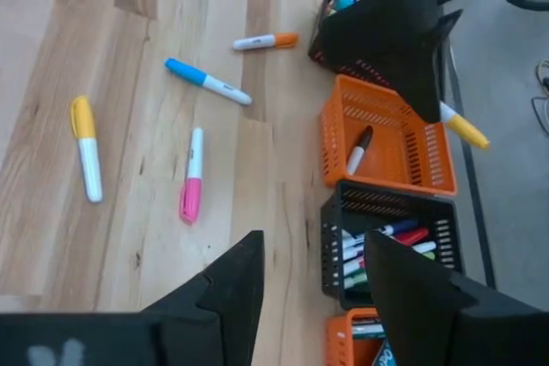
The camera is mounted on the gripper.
If the yellow cap seen at column 81, row 110 must end up exactly halfway across the photo, which way does it travel, right or left?
right
Which side edge of the image, right or left, would the yellow cap seen at column 81, row 110 reach first if pushed sideways along the shortest route out?
left
